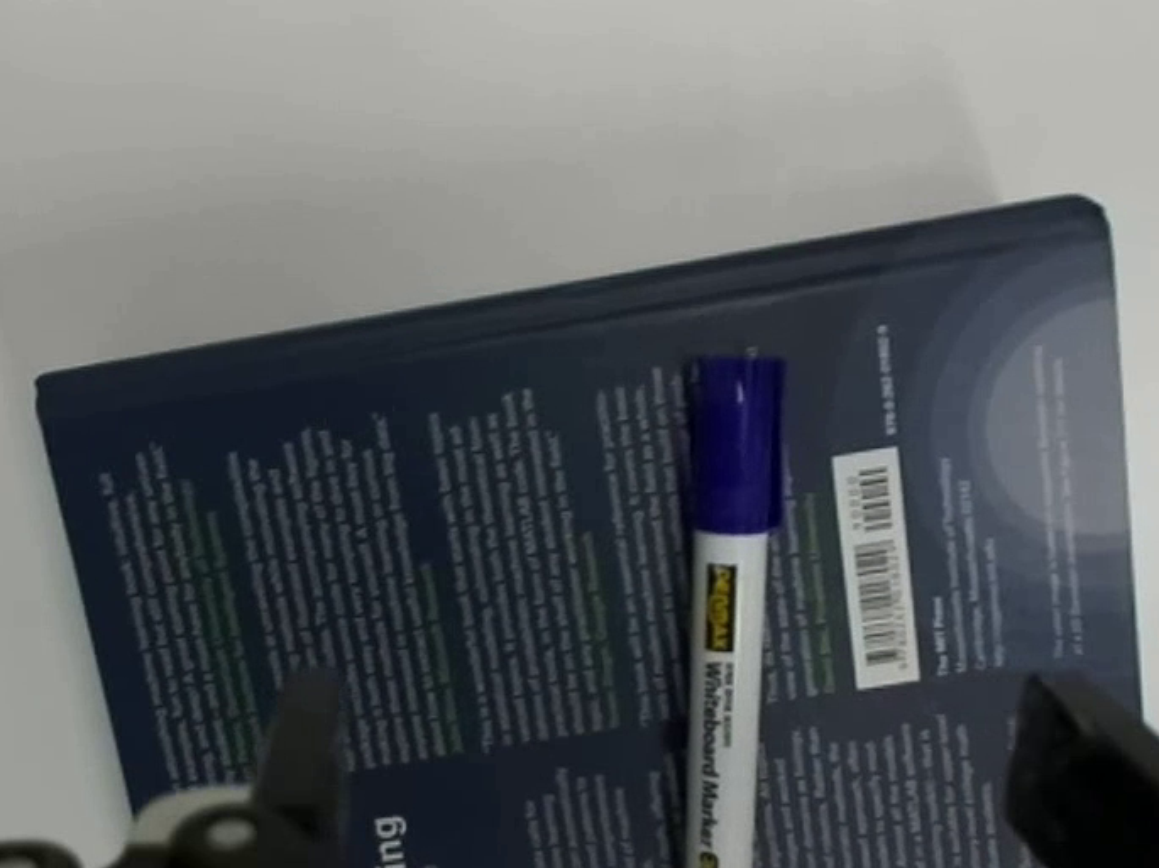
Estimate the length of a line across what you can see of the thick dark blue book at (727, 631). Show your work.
Physical size ≈ 23.4 cm
Edge pixels: (102, 676), (1132, 602)
Apparent size = √((1132 − 102)² + (676 − 602)²) = 1033 px
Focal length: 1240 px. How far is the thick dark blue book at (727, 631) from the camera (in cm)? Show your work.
Depth = focal length × physical size / apparent size = 1240 × 23.4 / 1033 = 28.1 cm
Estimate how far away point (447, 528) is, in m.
0.278
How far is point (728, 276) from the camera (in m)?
0.269
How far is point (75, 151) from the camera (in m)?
0.308
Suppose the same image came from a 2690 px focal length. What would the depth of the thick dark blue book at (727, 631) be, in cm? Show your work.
Depth = focal length × physical size / apparent size = 2690 × 23.4 / 1033 = 60.9 cm
